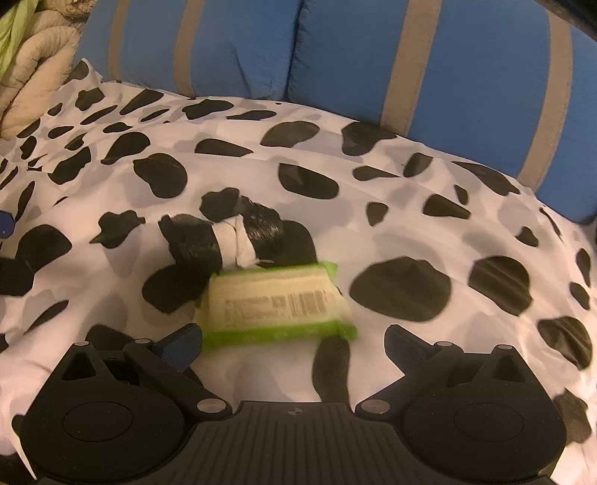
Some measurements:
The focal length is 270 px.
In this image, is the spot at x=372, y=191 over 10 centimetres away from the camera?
Yes
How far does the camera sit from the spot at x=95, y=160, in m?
The spot at x=95, y=160 appears at a camera distance of 0.299 metres.
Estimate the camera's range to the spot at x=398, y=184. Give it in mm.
The camera sees the spot at x=398, y=184 at a depth of 280 millimetres.
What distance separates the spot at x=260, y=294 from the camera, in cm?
From where the picture was taken, the spot at x=260, y=294 is about 18.0 centimetres away.
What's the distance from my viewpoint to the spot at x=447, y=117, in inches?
The spot at x=447, y=117 lies at roughly 12.1 inches from the camera.
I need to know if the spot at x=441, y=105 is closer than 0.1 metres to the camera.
No
